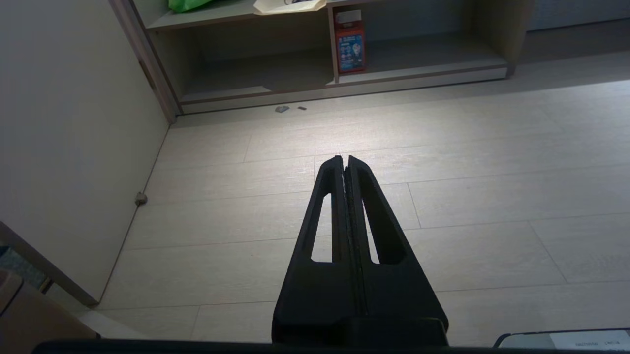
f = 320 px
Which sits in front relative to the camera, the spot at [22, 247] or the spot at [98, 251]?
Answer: spot at [22, 247]
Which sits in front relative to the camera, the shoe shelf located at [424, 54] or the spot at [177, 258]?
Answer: spot at [177, 258]
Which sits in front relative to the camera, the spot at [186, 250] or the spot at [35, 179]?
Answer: spot at [35, 179]
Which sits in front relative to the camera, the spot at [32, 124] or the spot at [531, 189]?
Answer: spot at [32, 124]
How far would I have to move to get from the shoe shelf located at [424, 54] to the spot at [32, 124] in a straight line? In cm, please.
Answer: 156.7
